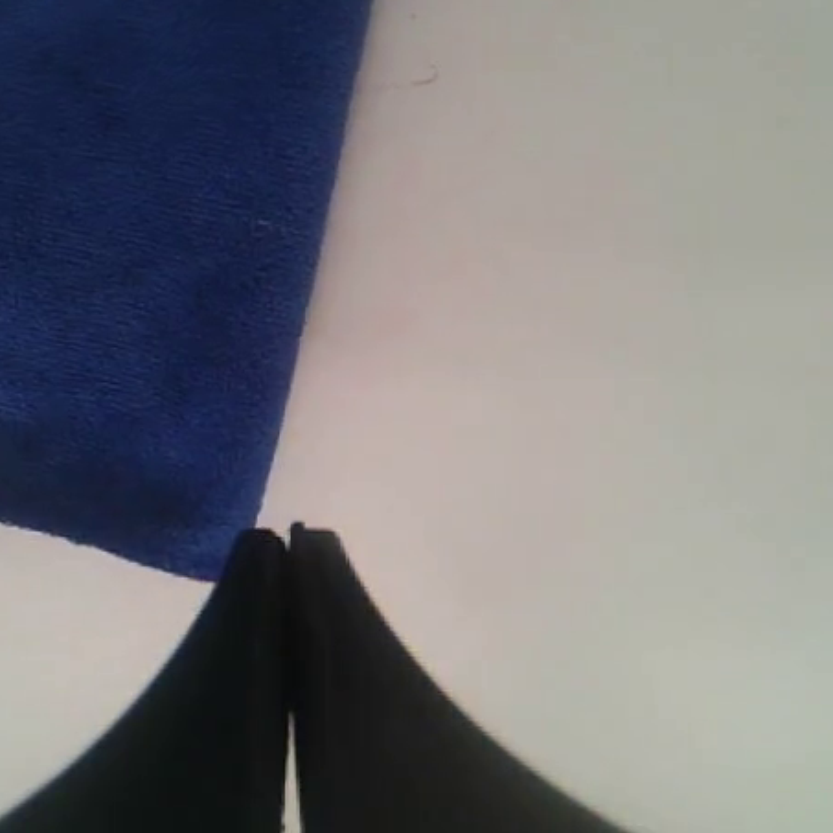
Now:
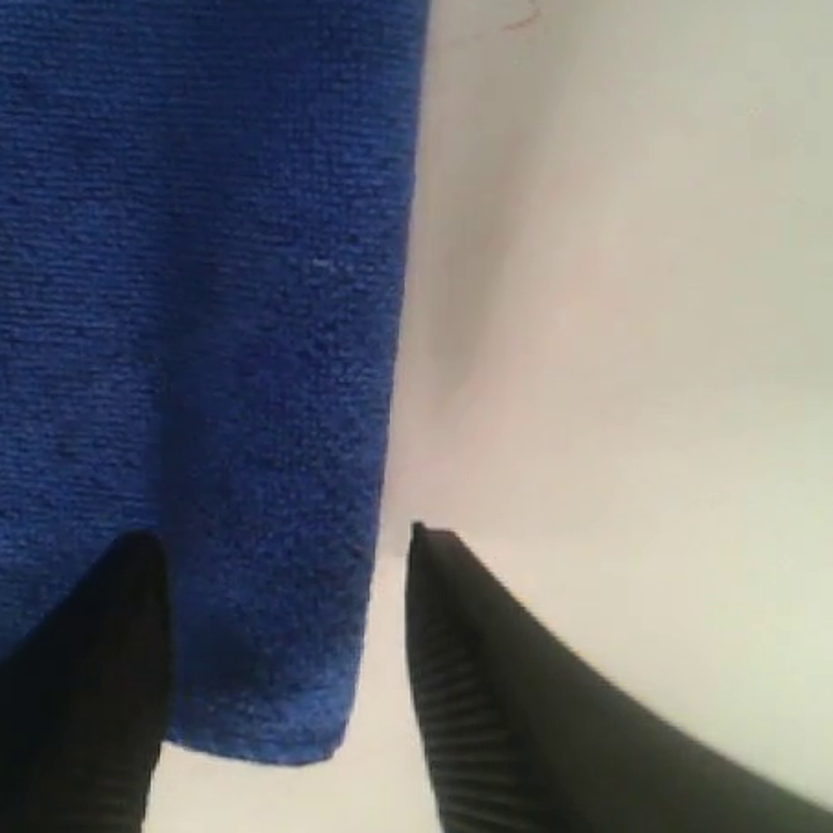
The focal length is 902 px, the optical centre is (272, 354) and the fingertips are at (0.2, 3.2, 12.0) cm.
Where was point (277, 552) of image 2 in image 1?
[207, 423]
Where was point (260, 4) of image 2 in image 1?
[242, 41]
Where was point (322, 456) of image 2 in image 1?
[248, 359]
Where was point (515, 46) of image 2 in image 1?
[418, 96]
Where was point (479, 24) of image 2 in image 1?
[395, 77]
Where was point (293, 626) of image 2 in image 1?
[213, 477]
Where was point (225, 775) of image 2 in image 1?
[144, 580]
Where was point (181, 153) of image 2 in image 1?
[176, 137]
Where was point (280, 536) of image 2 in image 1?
[211, 411]
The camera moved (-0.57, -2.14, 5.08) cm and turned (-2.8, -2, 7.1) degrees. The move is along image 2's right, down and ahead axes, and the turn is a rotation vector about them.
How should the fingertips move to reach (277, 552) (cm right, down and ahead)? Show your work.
Same point in image 1: (207, 423)
Lens distortion: small
Corrected for the turn = (207, 423) rotated by (2.8, 2, -7.1) degrees = (245, 384)
Disparity in y = 384 - 552 = -168 px
Pixels from centre = 384 - 354 = 30 px
Depth = (focal length · move down - pixels from centre · move ahead) / disparity = (902 · (-2.14) - 30 · 5.08) / (-168) = (-1930.28 - 152.4) / (-168) = -2082.68 / (-168) = 12.4 cm
Right of the camera = (x - centre x) · depth / focal length = (277 - 272) · 12.4 / 902 = 0.1 cm
Down from the camera = (y - centre y) · depth / focal length = (552 - 354) · 12.4 / 902 = 2.7 cm
Offset = (right, down, depth) - fingertips = (0.1, 2.7, 12.4) - (0.2, 3.2, 12.0) = (-0.1, -0.5, 0.4) cm
Would the fingertips close on that exact spot? maybe
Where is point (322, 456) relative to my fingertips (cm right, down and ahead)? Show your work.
Same point in image 1: (248, 359)
Lens distortion: small
Corrected for the turn = (248, 359) rotated by (2.8, 2, -7.1) degrees = (277, 316)
Disparity in y = 316 - 456 = -140 px
Pixels from centre = 316 - 354 = -38 px
Depth = (focal length · move down - pixels from centre · move ahead) / disparity = (902 · (-2.14) - (-38) · 5.08) / (-140) = (-1930.28 - (-193.04)) / (-140) = -1737.24 / (-140) = 12.4 cm
Right of the camera = (x - centre x) · depth / focal length = (322 - 272) · 12.4 / 902 = 0.7 cm
Down from the camera = (y - centre y) · depth / focal length = (456 - 354) · 12.4 / 902 = 1.4 cm
Offset = (right, down, depth) - fingertips = (0.7, 1.4, 12.4) - (0.2, 3.2, 12.0) = (0.5, -1.8, 0.4) cm
Would the fingertips close on that exact spot? maybe
